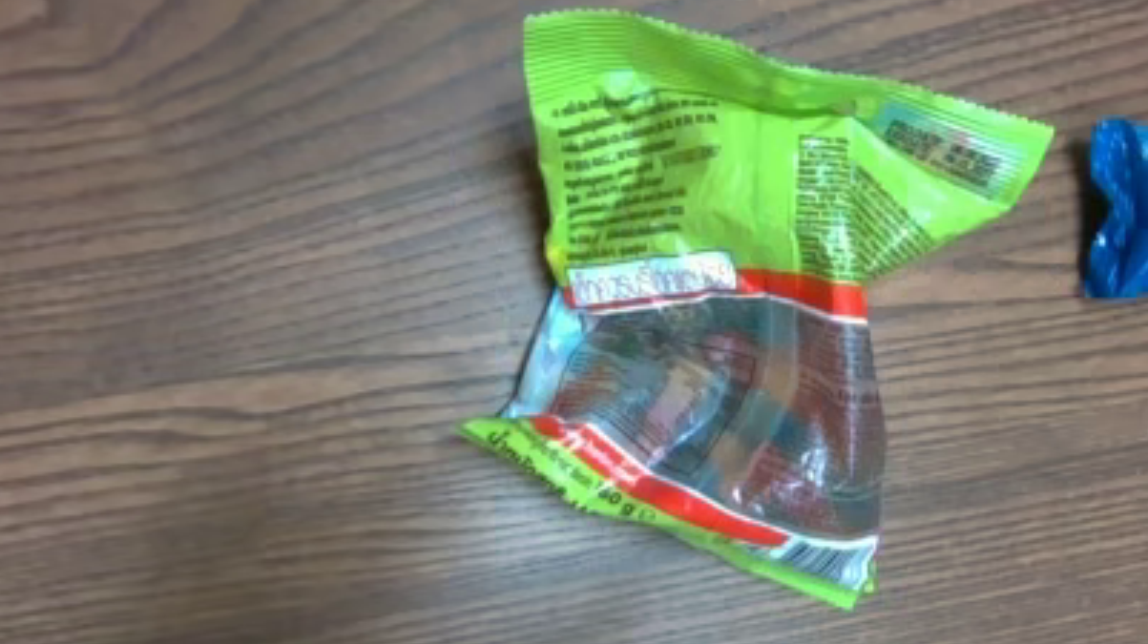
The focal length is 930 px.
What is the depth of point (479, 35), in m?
0.29
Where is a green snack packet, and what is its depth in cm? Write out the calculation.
Location: (757, 178)
Edges: (622, 517), (793, 67)
Size in pixels = √((793 - 622)² + (517 - 67)²) = 481 px
Actual size ≈ 12.8 cm
Distance from the camera = focal length × actual size / size in pixels = 930 × 12.8 / 481 = 24.7 cm
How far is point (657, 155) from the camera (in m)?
0.25
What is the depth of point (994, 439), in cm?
32.0
